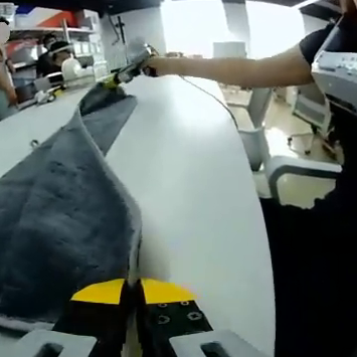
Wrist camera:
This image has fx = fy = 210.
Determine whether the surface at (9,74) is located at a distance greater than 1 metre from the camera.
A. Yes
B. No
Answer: A
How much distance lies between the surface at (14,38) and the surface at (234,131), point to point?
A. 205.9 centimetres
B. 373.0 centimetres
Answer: B
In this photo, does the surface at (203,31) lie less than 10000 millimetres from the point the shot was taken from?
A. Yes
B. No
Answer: A
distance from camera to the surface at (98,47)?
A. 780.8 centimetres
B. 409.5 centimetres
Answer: B
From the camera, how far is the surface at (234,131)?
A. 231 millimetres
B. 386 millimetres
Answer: B
